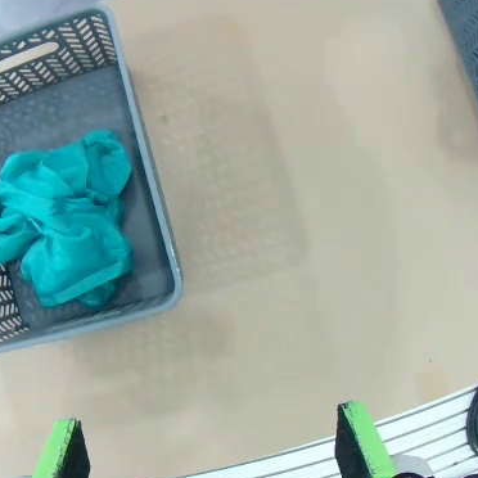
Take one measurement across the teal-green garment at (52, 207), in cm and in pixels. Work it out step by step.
Actual span ≈ 16.2 cm
Opposite edges: (52, 150), (52, 305)
Span in pixels = 305 - 150 = 155 px
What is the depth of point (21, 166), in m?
0.433
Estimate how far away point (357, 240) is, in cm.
50.4
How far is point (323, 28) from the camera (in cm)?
50.1
